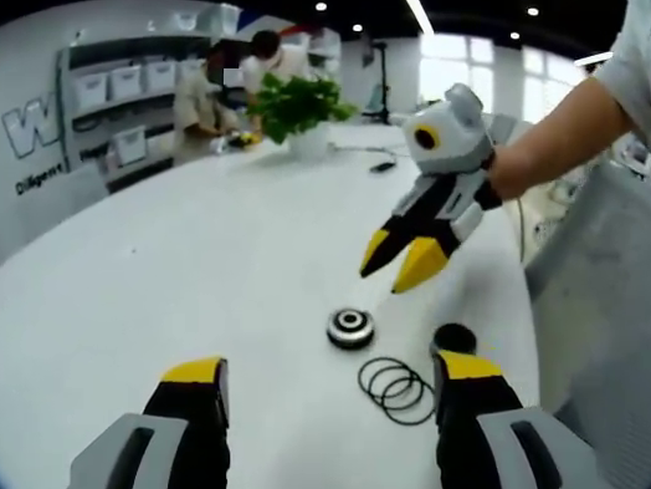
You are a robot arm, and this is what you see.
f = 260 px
Estimate the distance between the camera and the surface at (184,317). Judging by eye, the surface at (184,317) is 0.256 m from the camera.
What is the Euclidean distance between the surface at (487,151) and the surface at (426,298)? Between the surface at (487,151) and the surface at (426,298), the distance is 0.165 m.
Is the surface at (341,47) in excess of 3 m from the lens? Yes or no? Yes
Tell me which of the surface at (487,151) and the surface at (426,298) sits nearer to the lens. Of the surface at (487,151) and the surface at (426,298), the one in front from the camera's view is the surface at (487,151).
What's farther from the viewpoint: the surface at (168,148) or the surface at (432,116)? Of the surface at (168,148) and the surface at (432,116), the camera is farther from the surface at (168,148).
At what distance from the camera does the surface at (511,121) appear? Seen from the camera, the surface at (511,121) lies at a depth of 0.768 m.
